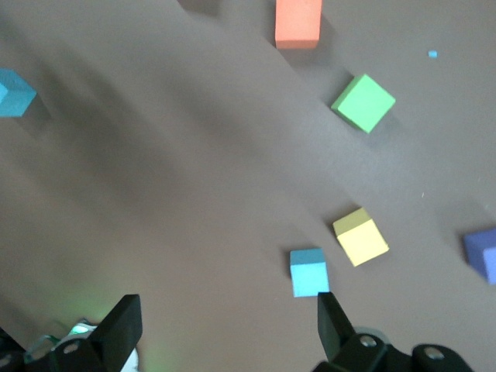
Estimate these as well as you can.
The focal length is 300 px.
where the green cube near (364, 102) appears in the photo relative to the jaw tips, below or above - above
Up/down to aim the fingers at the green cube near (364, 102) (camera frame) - up
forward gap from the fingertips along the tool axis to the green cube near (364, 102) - 284mm
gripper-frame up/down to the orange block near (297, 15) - up 269mm
